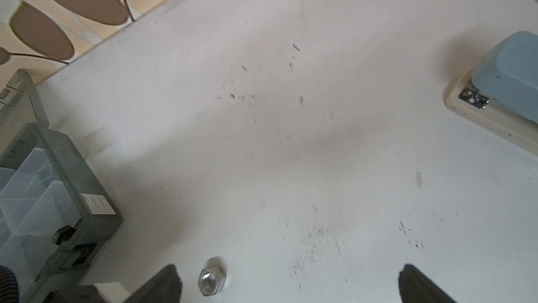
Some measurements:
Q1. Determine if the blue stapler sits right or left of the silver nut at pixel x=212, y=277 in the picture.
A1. right

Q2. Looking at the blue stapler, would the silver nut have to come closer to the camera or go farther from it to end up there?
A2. closer

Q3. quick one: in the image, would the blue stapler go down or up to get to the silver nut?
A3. down

